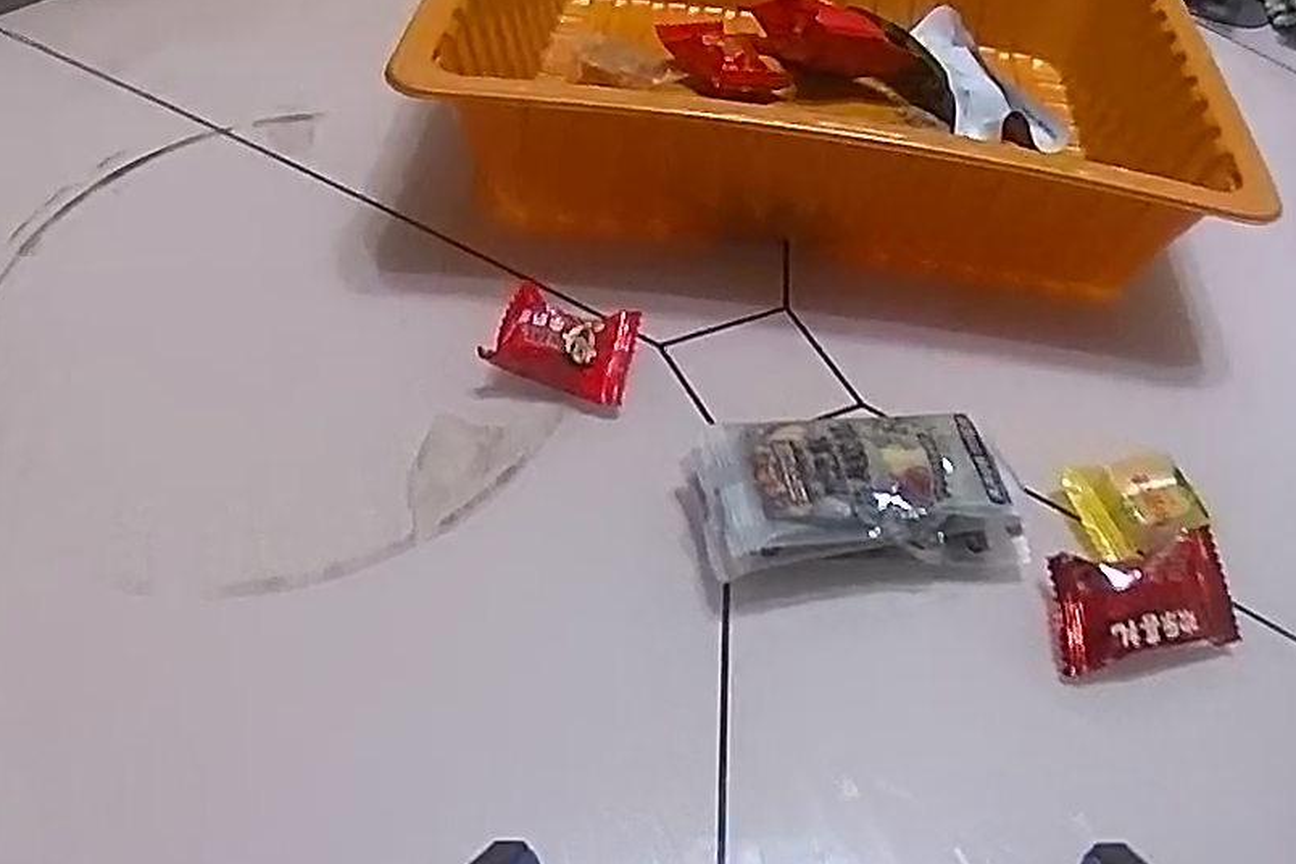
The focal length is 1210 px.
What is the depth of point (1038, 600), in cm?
33.0
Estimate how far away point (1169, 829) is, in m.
0.29
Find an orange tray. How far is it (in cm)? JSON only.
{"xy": [523, 87], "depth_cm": 31.7}
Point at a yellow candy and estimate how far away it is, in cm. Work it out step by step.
Pixel: (1124, 506)
Edges: (1109, 463), (1152, 551)
Size in the image = √((1152 - 1109)² + (551 - 463)²) = 98 px
True size ≈ 2.9 cm
Depth = focal length × true size / size in the image = 1210 × 2.9 / 98 = 35.8 cm
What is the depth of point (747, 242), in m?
0.39
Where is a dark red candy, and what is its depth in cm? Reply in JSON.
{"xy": [1137, 606], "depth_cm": 31.8}
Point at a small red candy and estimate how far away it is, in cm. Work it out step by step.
Pixel: (558, 340)
Edges: (498, 327), (630, 366)
Size in the image = √((630 - 498)² + (366 - 327)²) = 138 px
True size ≈ 4.0 cm
Depth = focal length × true size / size in the image = 1210 × 4.0 / 138 = 35.1 cm
